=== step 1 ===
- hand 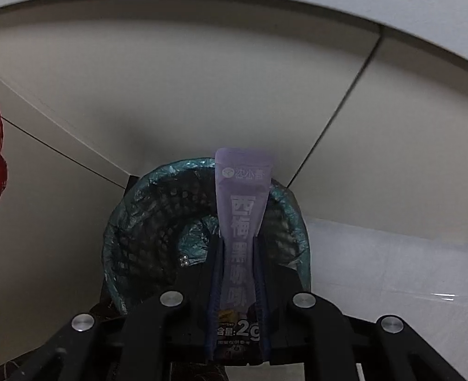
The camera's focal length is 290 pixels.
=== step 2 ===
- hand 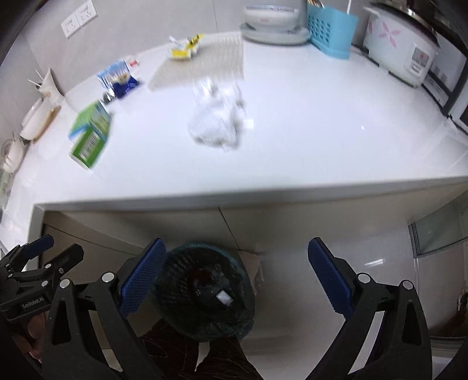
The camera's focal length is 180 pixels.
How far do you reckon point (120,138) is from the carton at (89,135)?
5.3 centimetres

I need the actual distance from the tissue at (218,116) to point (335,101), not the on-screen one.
18.9 centimetres

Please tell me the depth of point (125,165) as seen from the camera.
19.3 centimetres

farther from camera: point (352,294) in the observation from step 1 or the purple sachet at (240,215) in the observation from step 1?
Point (352,294) in the observation from step 1

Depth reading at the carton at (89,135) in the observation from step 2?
18.0 centimetres

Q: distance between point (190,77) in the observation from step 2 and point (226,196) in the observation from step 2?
23.9 centimetres

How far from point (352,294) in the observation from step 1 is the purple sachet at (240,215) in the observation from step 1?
84.9 centimetres

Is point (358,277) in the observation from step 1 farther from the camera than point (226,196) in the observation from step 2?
Yes

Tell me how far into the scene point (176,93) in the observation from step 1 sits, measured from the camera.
25.0 centimetres

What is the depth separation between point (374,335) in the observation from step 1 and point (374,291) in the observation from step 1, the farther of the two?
75.1 centimetres

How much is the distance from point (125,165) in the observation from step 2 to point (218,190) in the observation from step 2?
12.8 centimetres

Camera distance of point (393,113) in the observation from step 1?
18.6 centimetres

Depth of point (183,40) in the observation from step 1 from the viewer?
17.0 centimetres

